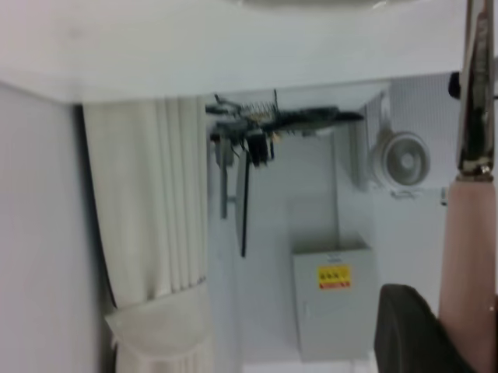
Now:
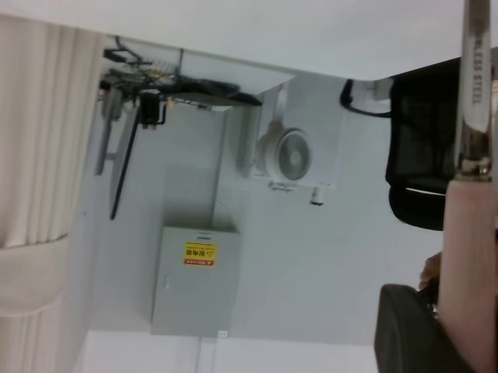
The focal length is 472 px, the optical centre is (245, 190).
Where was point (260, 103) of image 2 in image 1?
[362, 117]
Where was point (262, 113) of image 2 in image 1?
[368, 125]
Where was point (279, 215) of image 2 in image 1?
[409, 224]
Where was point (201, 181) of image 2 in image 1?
[321, 205]
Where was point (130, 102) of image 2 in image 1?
[239, 147]
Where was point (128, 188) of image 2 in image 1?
[253, 225]
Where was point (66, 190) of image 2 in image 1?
[196, 239]
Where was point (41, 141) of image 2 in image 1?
[168, 201]
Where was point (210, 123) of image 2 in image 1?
[317, 147]
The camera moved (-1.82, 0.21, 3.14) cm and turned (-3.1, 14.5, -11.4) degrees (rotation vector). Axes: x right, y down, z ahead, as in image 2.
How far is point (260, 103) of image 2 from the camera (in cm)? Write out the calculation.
Same point in image 1: (362, 117)
Lens distortion: small
With the camera's turn undone = (362, 117) rotated by (3.1, -14.5, 11.4) degrees = (256, 106)
Disparity in x = 256 − 260 = -4 px, too small to triangulate
Depth ≈ 160.6 cm
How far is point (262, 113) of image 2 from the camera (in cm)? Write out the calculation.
Same point in image 1: (368, 125)
Lens distortion: small
With the camera's turn undone = (368, 125) rotated by (3.1, -14.5, 11.4) degrees = (260, 115)
Disparity in x = 260 − 262 = -2 px, too small to triangulate
Depth ≈ 242.8 cm
